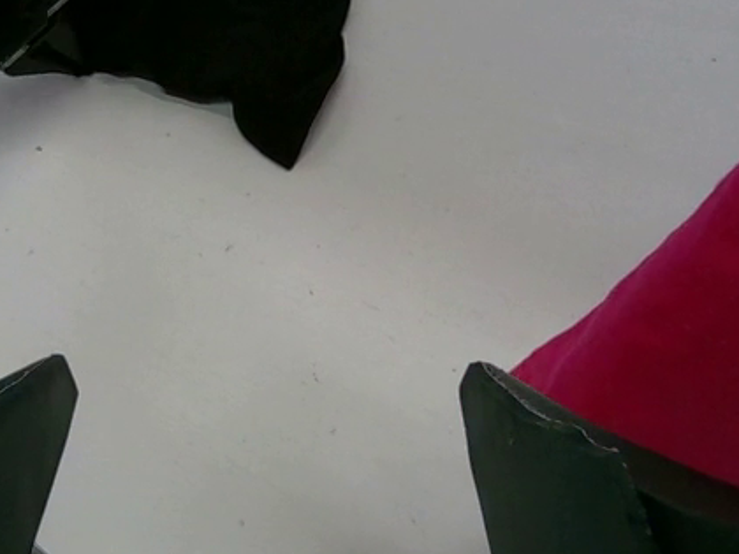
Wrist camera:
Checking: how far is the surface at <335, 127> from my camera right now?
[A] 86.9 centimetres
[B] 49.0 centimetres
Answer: [B]
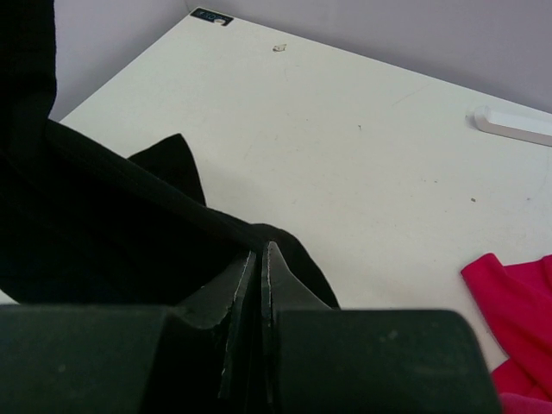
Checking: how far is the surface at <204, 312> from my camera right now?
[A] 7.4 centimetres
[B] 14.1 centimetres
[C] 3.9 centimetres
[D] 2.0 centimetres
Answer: [A]
